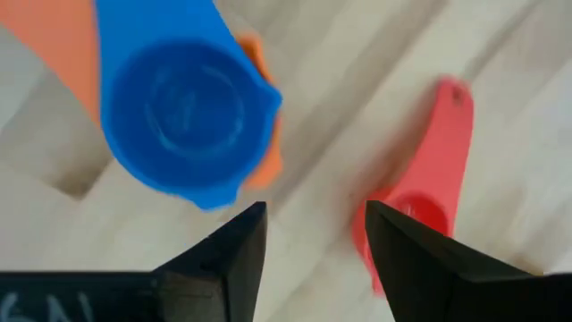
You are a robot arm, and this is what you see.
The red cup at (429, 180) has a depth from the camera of seven inches.
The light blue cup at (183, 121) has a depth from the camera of five inches.
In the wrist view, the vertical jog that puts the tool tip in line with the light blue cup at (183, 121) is one inch up.
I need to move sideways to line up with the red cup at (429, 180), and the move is three inches right.
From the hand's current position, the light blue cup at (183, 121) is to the left.
